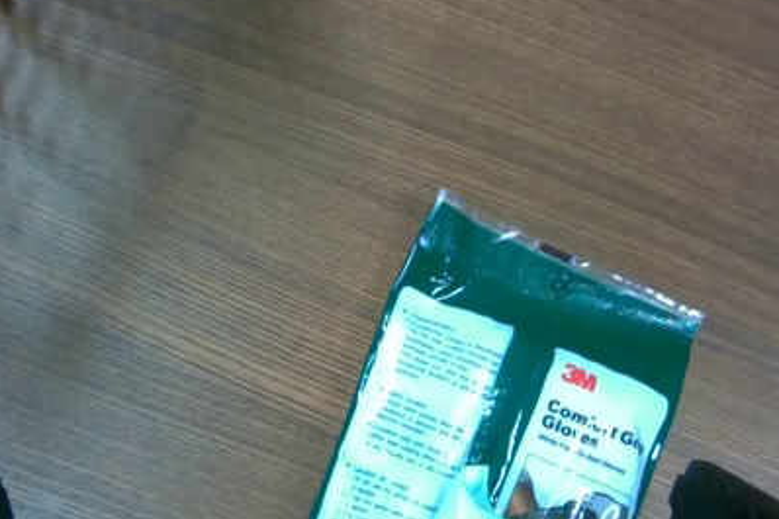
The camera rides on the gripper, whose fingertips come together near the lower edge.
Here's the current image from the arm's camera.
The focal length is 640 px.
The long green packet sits 19 centimetres from the gripper's fingertips.
